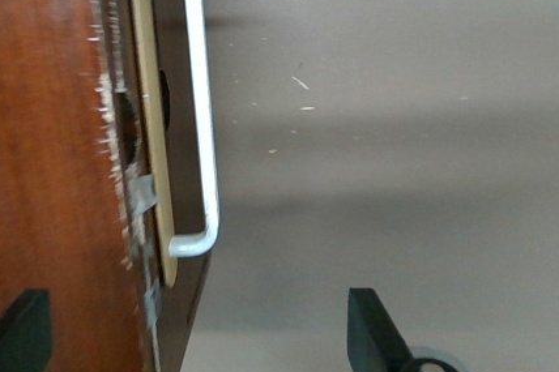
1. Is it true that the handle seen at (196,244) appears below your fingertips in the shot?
Nope
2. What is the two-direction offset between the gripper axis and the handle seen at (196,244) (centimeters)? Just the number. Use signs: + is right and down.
-1.0, 2.4
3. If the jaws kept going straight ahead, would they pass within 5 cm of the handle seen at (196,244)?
Yep
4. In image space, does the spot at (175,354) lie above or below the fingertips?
Below
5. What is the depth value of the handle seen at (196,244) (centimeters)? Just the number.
29.1
